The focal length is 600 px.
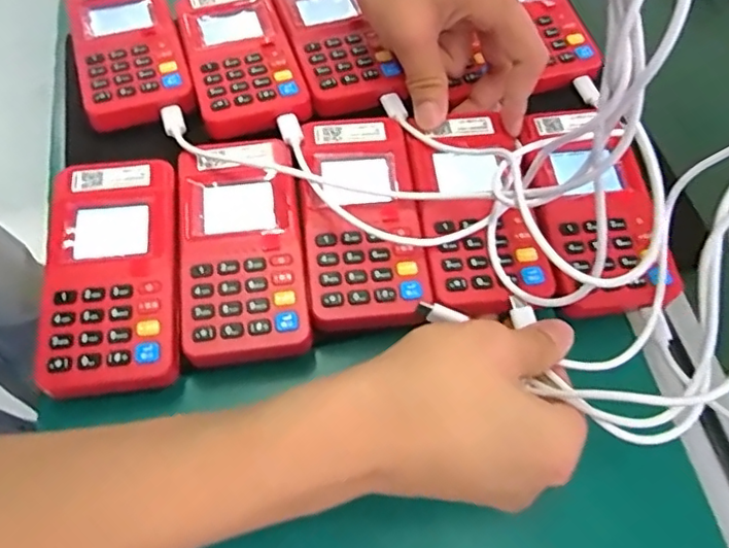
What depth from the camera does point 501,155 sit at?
0.292 m

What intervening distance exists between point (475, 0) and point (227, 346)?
21.2cm

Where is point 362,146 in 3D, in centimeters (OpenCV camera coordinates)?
(-0.1, -7.1, 33.3)

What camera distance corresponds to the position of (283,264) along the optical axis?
0.978 ft

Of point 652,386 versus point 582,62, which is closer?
point 652,386

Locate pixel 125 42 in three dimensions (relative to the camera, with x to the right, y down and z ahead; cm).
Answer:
(-14.3, -13.9, 35.8)

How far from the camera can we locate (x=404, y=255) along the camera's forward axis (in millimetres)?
302

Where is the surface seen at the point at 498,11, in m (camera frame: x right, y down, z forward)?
(0.068, -0.132, 0.302)

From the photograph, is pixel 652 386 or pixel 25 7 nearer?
pixel 652 386

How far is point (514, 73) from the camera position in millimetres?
320

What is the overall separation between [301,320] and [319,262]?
1.29 inches

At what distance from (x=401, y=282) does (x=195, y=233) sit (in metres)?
0.107

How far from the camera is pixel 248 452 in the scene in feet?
0.658

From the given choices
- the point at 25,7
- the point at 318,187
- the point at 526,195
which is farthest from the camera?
the point at 25,7

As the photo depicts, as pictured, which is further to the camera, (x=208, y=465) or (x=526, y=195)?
(x=526, y=195)

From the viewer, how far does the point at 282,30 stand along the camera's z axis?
36.9 centimetres

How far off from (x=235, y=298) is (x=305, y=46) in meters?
0.169

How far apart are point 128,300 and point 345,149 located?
5.46 inches

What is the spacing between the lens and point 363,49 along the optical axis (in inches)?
14.33

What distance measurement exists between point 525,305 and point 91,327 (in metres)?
0.205

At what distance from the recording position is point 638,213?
31.6 cm

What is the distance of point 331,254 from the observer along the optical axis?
302 mm

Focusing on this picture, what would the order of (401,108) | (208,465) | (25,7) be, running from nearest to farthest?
(208,465) < (401,108) < (25,7)
